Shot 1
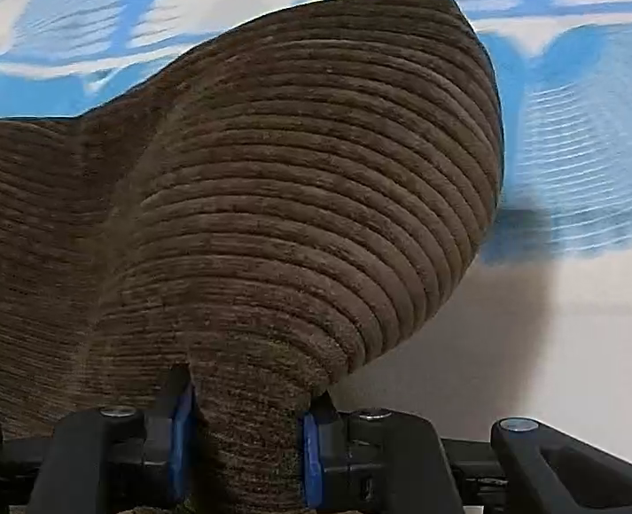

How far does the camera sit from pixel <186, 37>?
~480 mm

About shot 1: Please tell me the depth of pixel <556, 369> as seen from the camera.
~282 mm

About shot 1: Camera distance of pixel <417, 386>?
~297 mm

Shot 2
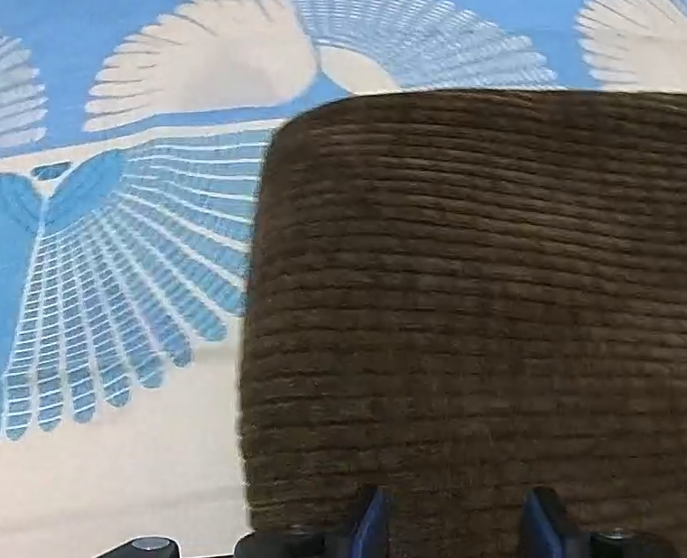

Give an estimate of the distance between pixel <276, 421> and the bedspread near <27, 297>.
~167 mm

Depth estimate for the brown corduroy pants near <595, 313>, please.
~198 mm

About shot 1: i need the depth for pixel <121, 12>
~527 mm

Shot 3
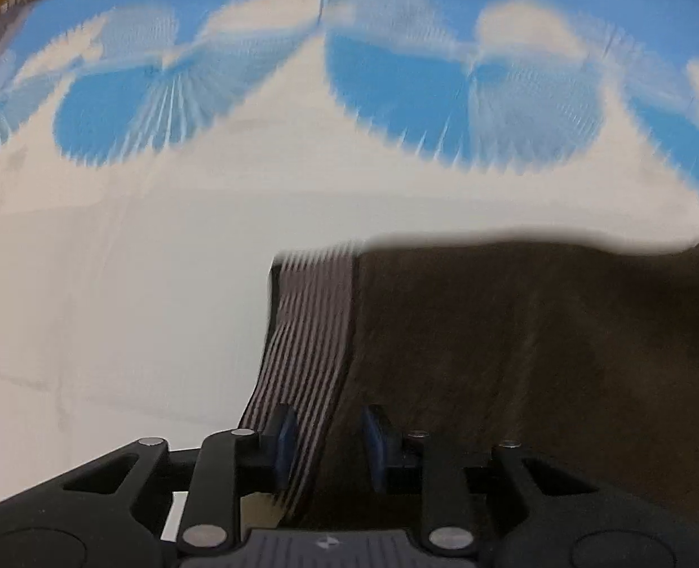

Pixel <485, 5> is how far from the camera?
~393 mm

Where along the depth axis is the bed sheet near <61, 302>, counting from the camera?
~262 mm

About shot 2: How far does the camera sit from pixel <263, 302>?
~202 mm

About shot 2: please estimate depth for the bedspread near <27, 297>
~279 mm

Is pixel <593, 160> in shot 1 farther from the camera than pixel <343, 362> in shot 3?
yes

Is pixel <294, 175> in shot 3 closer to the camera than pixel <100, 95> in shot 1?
yes

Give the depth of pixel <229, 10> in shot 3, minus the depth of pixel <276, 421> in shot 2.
231 mm

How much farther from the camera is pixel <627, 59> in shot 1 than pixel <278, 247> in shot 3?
82 mm

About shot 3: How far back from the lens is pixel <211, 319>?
~251 mm

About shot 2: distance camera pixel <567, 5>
~449 mm

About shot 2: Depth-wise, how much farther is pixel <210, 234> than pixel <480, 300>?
~103 mm

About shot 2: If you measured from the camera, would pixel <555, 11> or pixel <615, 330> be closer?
pixel <615, 330>

